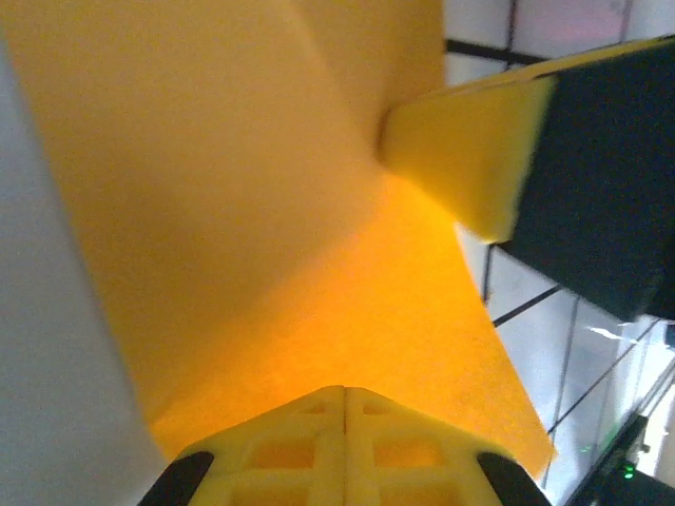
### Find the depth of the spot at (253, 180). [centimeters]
9

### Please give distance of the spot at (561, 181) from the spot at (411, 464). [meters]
0.06

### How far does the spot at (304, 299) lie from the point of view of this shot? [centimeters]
10

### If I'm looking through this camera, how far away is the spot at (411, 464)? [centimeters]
7

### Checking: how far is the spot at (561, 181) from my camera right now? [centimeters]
8

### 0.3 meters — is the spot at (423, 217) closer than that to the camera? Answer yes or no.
Yes.

